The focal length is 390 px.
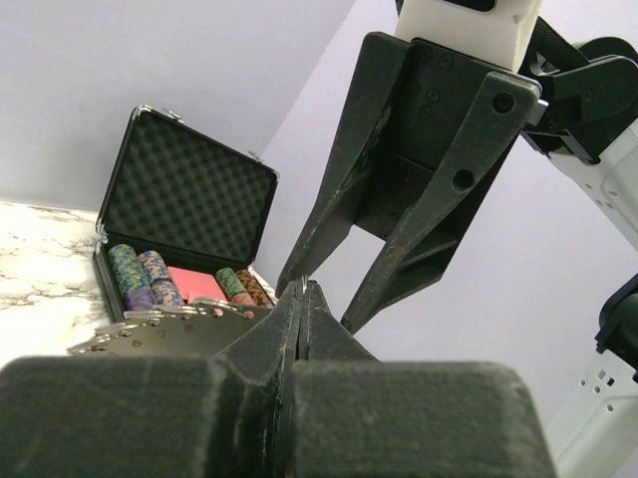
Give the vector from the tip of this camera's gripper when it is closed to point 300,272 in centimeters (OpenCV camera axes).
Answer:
(-0.3, -0.6, 2.0)

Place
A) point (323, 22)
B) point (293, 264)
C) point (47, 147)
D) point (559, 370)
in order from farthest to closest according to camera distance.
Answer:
1. point (323, 22)
2. point (559, 370)
3. point (47, 147)
4. point (293, 264)

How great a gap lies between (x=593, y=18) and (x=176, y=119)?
721mm

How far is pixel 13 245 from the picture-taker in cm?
50.7

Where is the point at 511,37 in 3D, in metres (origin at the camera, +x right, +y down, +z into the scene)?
(0.078, -0.084, 0.158)

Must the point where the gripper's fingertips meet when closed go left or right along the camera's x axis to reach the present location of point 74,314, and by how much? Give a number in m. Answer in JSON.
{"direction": "left", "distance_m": 0.294}

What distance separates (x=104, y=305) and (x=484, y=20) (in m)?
0.531

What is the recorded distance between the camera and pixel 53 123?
1.877 feet

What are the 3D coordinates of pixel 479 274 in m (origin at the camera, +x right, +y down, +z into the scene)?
(0.298, 0.058, 0.733)

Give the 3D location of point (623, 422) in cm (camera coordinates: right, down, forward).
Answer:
(28.1, 16.7, 36.0)

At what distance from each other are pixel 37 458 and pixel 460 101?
0.594ft

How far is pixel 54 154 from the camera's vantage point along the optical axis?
60.0 cm

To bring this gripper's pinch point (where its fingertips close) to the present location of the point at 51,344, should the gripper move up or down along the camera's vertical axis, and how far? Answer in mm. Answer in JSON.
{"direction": "down", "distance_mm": 89}

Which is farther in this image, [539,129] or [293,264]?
[539,129]

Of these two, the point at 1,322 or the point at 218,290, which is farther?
the point at 218,290

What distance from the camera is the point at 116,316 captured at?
0.477 meters

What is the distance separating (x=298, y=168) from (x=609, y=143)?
0.715m

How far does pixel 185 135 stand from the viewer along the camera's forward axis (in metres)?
0.641

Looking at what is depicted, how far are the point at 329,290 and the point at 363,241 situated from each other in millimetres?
132

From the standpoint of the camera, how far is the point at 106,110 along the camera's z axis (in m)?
0.615

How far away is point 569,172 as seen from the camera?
0.296 meters

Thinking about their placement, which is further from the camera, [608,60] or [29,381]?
[608,60]

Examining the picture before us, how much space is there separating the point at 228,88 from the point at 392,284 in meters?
0.702

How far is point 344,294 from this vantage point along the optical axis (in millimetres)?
846

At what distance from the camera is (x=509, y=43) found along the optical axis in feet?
0.520

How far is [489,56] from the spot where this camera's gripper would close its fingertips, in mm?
125

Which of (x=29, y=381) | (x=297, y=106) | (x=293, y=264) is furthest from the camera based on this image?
(x=297, y=106)
